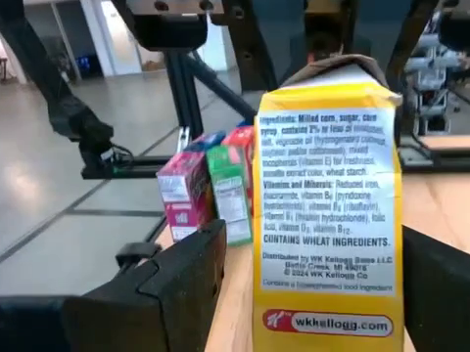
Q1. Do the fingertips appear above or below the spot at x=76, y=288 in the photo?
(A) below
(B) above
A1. B

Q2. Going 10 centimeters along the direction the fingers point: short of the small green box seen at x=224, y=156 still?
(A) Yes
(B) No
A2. A

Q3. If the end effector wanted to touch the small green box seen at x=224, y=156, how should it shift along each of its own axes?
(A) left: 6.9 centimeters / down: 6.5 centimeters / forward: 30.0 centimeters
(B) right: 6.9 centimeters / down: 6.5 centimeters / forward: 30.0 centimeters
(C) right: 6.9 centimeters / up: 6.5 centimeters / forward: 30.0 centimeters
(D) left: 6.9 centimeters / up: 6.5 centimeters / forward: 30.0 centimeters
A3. A

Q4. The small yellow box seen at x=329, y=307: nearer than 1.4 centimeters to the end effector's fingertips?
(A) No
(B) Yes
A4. A

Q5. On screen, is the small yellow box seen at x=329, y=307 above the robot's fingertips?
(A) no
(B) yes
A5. A

